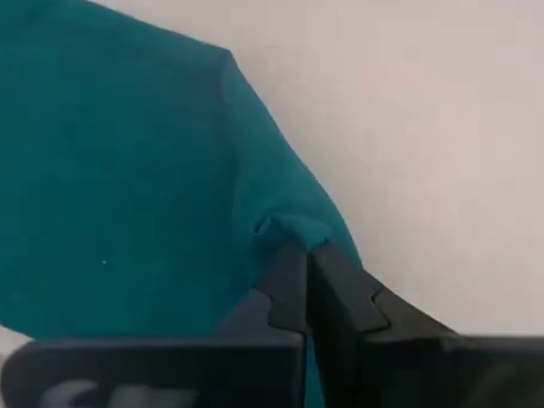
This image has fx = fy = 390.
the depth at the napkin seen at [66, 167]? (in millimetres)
148

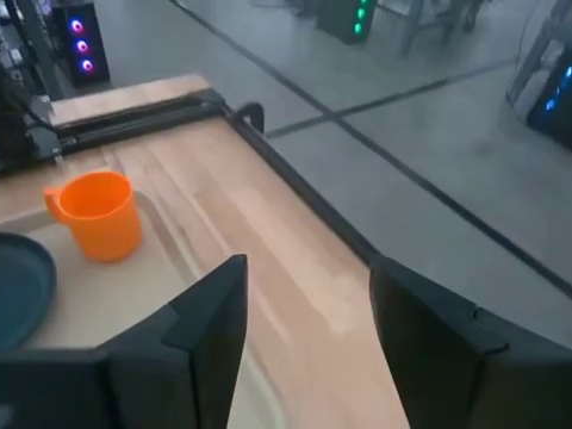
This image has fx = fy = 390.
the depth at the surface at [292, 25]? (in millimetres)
3772

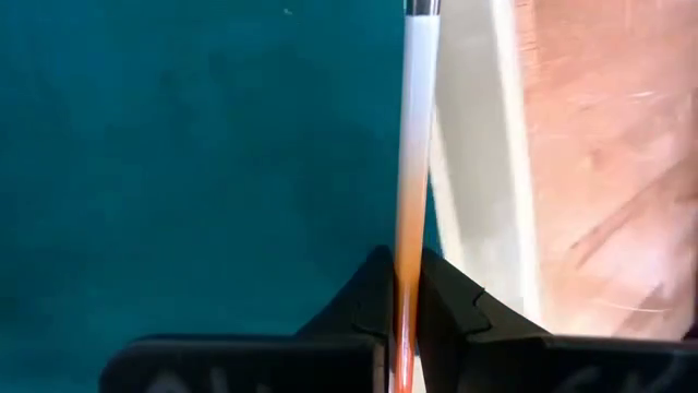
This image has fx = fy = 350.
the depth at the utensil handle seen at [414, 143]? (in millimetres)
77

